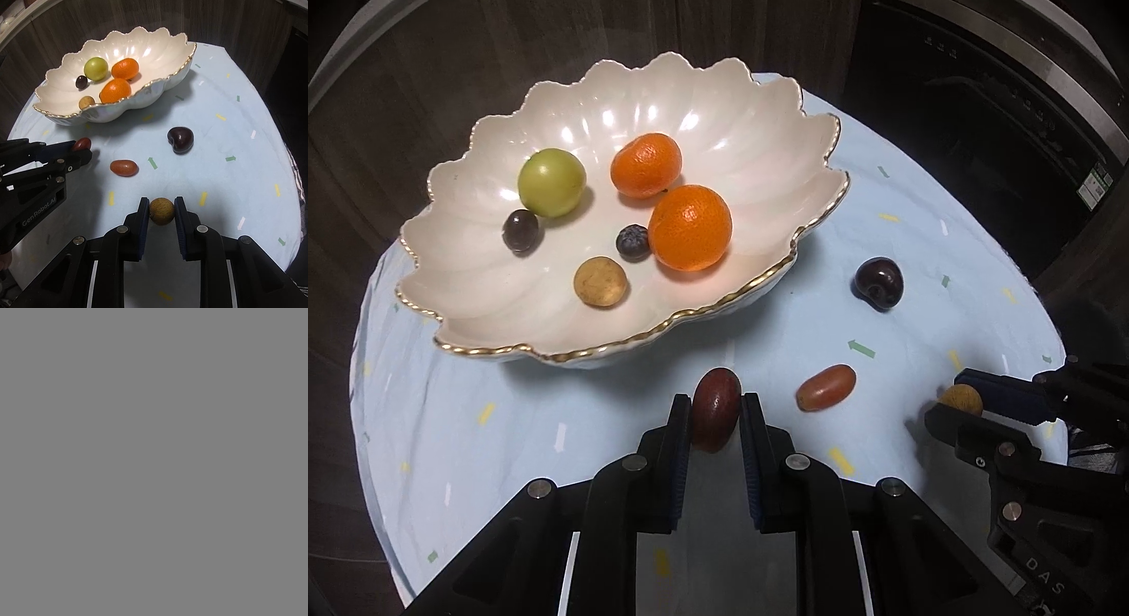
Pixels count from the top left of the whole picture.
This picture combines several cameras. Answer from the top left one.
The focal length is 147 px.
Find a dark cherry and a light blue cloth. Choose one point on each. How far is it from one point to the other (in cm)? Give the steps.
Dark cherry: at (180, 139), depth ≈ 15.3 cm
Light blue cloth: at (242, 185), depth ≈ 14.3 cm
Offset in the image plane ≈ 8.4 cm
Depth offset = 15.3 − 14.3 = 1.0 cm
Distance = √(offset in the image plane² + depth offset²) = √(8.4² + 1.0²) = 8.5 cm
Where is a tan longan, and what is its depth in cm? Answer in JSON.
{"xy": [161, 211], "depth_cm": 10.5}
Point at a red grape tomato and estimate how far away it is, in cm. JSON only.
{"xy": [124, 168], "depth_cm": 15.3}
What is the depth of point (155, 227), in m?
0.135
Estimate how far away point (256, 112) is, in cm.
17.6
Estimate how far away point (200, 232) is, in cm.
7.0
